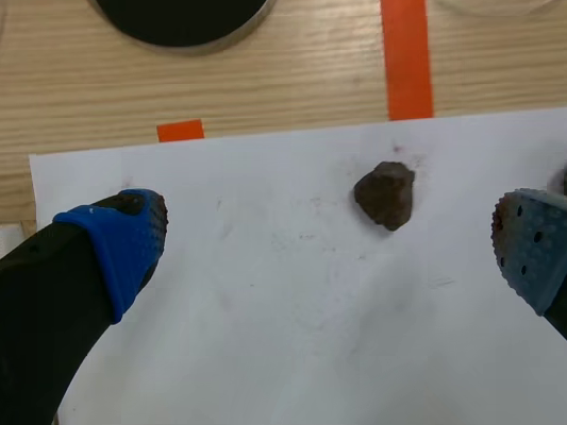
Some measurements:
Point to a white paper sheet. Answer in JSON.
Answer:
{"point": [302, 373]}
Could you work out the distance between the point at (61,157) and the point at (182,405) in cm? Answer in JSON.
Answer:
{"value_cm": 12.3}
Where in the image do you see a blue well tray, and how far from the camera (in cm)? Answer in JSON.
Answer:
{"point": null, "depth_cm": null}
